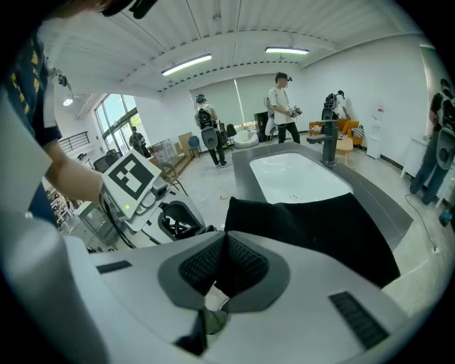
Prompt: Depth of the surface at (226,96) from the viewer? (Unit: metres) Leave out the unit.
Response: 3.565

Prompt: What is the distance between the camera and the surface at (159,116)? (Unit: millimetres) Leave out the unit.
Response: 3670

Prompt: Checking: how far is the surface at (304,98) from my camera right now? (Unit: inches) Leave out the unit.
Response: 121.8

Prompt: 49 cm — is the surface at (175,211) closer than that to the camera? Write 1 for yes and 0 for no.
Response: 1

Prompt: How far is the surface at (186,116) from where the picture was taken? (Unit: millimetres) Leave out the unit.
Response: 3831

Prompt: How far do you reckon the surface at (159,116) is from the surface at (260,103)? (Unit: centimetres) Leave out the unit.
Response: 422.5

